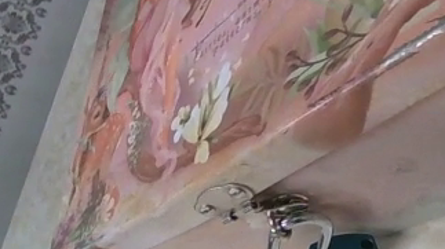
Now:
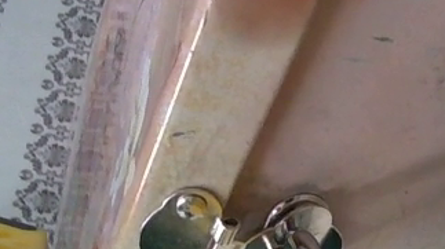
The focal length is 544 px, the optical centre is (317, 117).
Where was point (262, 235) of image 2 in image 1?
moved
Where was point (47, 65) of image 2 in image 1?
out of view
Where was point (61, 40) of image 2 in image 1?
out of view
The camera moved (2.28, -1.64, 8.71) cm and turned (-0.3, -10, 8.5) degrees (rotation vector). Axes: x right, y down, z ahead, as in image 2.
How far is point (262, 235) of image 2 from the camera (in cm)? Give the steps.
Match in image 1: it moved, so can't triangulate
Depth ~ 9.9 cm
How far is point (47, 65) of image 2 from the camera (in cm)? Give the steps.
Match in image 1: out of view, so can't triangulate
Depth ~ 70.8 cm
